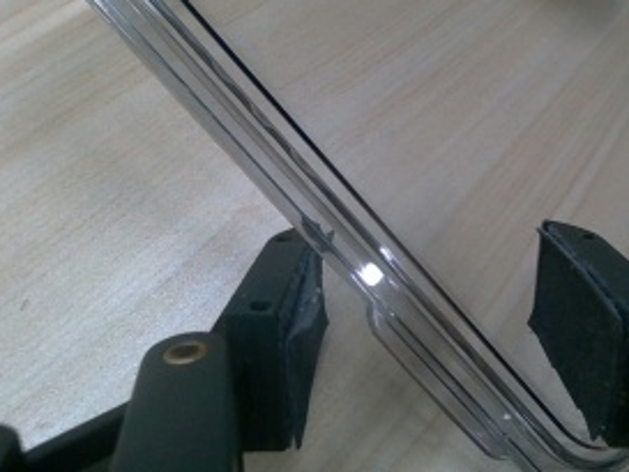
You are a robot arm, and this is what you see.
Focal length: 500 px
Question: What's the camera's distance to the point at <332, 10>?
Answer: 0.156 m

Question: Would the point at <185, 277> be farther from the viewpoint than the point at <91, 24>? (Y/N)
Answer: N

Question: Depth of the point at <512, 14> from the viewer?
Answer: 0.166 m

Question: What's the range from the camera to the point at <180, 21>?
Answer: 0.143 m

